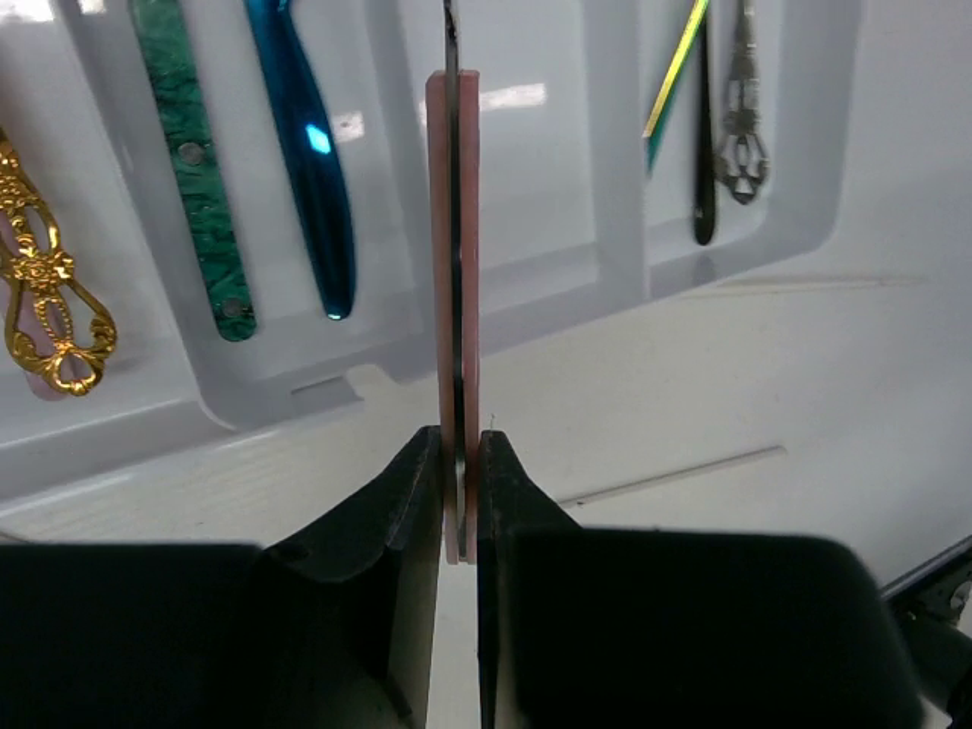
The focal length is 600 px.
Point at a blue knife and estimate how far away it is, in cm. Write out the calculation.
Location: (312, 152)
Opposite edges: (285, 162), (335, 149)
Apparent size = √((335 − 285)² + (162 − 149)²) = 52 px
Actual size ≈ 1.6 cm
Distance from the camera = focal length × actual size ÷ apparent size = 600 × 1.6 ÷ 52 = 18.5 cm
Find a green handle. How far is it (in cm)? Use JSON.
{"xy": [198, 183], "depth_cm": 17.0}
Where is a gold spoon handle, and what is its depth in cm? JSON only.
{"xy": [46, 296], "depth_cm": 15.6}
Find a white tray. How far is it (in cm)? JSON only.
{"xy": [304, 403], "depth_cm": 18.8}
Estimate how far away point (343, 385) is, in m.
0.199
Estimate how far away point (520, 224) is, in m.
0.228
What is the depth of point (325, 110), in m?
0.182
